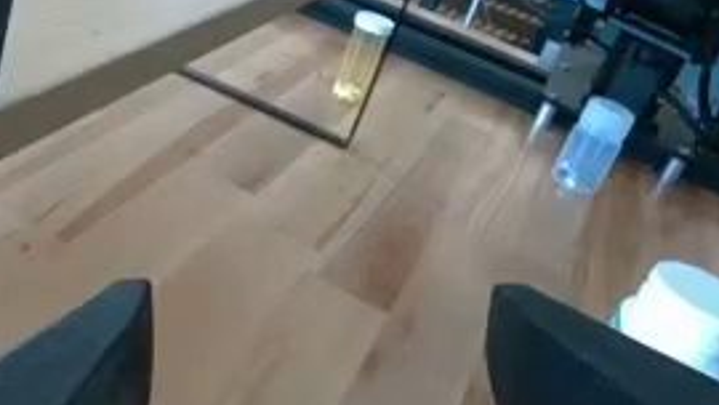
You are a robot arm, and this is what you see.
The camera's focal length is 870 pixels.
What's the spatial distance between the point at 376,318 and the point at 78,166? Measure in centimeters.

I'd say 16.5 centimeters.

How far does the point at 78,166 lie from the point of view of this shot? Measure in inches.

16.5 inches.

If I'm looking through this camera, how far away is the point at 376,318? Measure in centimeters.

The point at 376,318 sits about 40.3 centimeters away.

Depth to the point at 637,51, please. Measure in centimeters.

About 71.1 centimeters from the camera.

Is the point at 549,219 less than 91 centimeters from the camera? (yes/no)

yes

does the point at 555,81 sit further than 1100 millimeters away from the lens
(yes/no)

no

